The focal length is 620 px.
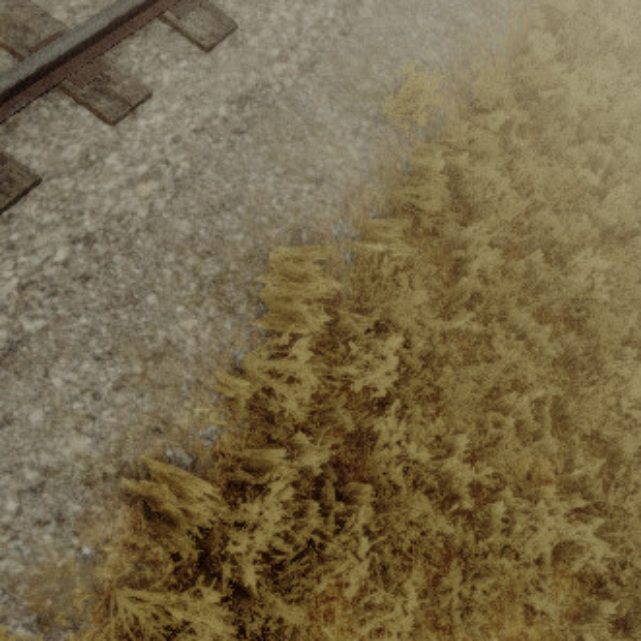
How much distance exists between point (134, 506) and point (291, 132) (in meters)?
3.14

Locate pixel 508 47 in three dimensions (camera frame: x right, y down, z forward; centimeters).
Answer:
(227, -321, 742)

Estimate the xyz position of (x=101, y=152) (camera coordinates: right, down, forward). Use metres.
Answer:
(-1.40, -1.08, 4.43)

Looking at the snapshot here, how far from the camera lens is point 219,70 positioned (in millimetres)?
5101

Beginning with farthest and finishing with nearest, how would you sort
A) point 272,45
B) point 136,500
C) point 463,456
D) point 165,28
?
point 272,45 > point 165,28 > point 463,456 > point 136,500

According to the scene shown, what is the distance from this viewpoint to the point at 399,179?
5777 mm

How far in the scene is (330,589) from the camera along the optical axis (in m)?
4.24

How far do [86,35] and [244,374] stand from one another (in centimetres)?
245

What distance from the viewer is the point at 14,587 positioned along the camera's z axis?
331cm

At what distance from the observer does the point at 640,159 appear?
7.35 meters

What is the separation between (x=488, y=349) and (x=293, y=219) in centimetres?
199

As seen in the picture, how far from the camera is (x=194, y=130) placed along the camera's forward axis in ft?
15.8

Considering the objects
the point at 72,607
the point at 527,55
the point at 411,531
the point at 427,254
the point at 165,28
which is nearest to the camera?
the point at 72,607

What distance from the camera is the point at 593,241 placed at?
21.5 feet

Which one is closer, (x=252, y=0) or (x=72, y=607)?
(x=72, y=607)

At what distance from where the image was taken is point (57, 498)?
3539mm

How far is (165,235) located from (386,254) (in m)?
1.63

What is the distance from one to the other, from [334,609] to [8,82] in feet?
12.9

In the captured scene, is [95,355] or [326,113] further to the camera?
[326,113]

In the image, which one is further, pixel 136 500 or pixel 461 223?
pixel 461 223

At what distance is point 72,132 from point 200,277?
122cm

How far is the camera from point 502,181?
5.99 meters

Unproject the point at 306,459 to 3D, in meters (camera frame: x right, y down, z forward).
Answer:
(-0.07, 1.00, 4.36)
